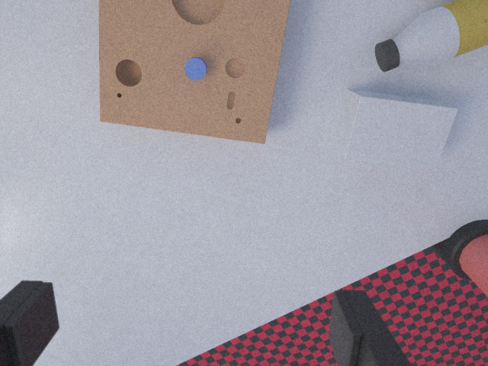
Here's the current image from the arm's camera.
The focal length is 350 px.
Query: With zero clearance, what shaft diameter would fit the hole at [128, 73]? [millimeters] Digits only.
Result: 26
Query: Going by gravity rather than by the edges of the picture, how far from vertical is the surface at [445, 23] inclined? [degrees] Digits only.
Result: 59
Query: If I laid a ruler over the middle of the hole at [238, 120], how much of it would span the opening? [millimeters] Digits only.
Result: 6
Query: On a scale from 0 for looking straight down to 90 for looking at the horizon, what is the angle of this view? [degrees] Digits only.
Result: 24
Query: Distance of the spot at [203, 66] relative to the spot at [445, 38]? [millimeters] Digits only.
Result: 233
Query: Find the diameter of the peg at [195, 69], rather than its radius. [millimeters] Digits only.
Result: 21
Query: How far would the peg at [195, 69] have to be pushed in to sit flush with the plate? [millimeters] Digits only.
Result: 11
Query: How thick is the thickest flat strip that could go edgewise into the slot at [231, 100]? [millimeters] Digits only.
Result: 7
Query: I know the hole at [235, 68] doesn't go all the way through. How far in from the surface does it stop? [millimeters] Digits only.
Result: 4
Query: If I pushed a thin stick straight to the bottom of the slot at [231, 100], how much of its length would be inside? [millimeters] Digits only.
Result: 4
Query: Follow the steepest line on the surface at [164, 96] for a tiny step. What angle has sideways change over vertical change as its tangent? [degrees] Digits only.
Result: 90
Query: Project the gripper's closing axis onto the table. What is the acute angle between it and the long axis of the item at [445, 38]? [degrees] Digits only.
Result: 23
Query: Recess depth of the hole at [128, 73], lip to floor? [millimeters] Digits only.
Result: 16
